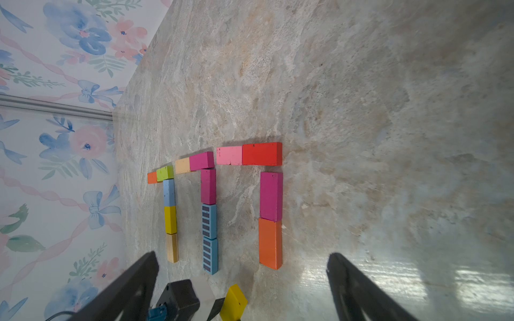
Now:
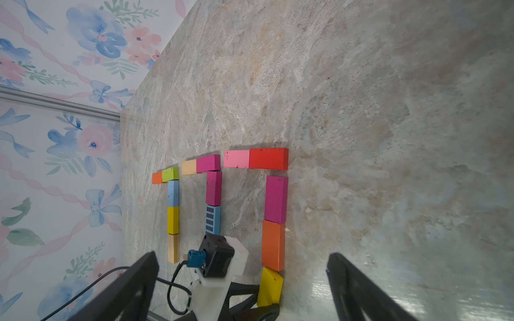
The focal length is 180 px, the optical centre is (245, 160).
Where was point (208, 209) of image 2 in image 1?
[204, 207]
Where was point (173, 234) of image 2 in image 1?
[171, 234]
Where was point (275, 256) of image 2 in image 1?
[272, 254]
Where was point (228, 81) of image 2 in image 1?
[217, 73]
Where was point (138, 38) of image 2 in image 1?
[122, 32]
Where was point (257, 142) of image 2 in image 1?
[249, 136]
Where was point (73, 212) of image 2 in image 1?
[72, 216]
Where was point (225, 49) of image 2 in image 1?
[212, 38]
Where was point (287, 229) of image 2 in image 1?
[283, 226]
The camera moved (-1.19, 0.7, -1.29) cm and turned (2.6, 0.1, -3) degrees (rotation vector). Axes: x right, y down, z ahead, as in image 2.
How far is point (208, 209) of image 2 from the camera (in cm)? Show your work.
Same point in image 1: (204, 207)
Lens distortion: small
Without the rotation = (204, 207) rotated by (-2.6, -0.1, 3) degrees = (200, 214)
Disparity in x = 200 - 208 = -8 px, too small to triangulate
Estimated depth ≈ 35.4 cm
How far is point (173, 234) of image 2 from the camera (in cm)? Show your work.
Same point in image 1: (171, 234)
Lens distortion: small, but non-square pixels can throw off triangulation
Estimated depth ≈ 43.8 cm
